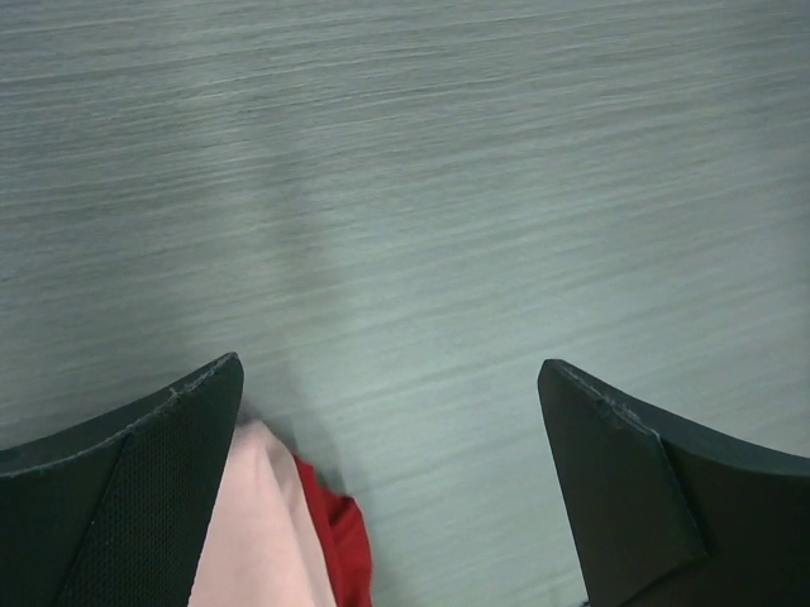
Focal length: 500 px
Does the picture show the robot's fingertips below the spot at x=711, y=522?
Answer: No.
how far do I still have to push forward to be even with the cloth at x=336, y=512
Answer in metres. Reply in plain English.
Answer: Projected onto the approach axis, the distance from the fingertips to the cloth at x=336, y=512 comes to 0.014 metres.
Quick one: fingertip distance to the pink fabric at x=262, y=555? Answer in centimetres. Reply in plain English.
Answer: Right now, the pink fabric at x=262, y=555 is 15.2 centimetres from the gripper tips.
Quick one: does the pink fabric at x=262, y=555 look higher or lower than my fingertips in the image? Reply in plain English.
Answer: In the image, the pink fabric at x=262, y=555 appears lower than the fingertips.
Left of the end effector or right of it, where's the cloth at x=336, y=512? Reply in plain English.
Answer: To line up with the cloth at x=336, y=512, the gripper must shift left.
